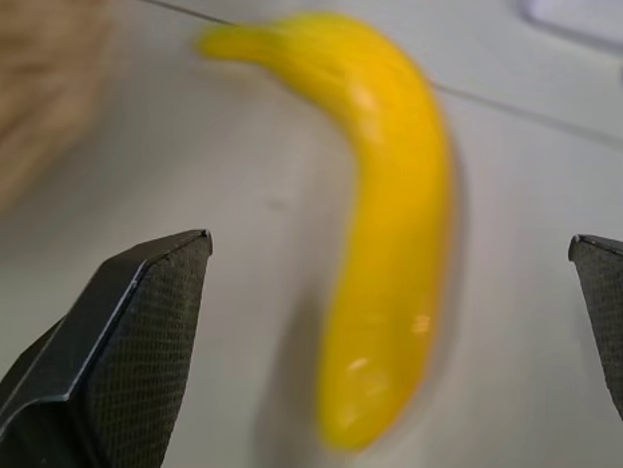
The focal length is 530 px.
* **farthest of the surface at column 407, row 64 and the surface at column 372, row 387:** the surface at column 407, row 64
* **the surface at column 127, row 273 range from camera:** 7.4cm
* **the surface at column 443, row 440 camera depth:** 12.5cm
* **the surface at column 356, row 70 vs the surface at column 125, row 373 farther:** the surface at column 356, row 70
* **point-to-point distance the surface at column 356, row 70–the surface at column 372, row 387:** 9.7cm
